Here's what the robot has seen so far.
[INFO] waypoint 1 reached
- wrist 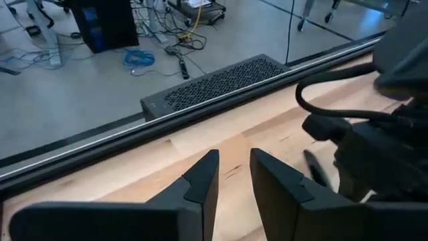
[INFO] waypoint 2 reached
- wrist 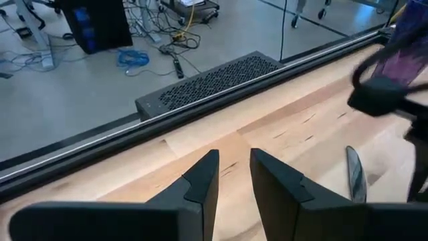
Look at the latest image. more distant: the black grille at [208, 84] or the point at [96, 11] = point at [96, 11]
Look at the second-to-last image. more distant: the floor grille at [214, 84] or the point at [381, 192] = floor grille at [214, 84]
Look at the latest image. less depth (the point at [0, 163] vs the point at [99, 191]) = point at [99, 191]
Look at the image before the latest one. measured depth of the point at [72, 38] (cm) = 237.2
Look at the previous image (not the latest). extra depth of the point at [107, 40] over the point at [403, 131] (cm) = 195.4
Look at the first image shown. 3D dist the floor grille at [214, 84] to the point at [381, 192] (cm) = 69.8
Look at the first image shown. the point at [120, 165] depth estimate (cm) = 29.7
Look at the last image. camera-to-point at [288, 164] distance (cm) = 30.5
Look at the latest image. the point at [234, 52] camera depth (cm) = 220.5
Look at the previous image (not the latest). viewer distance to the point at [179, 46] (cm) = 227.5
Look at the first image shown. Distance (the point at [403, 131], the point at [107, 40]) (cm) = 244.4
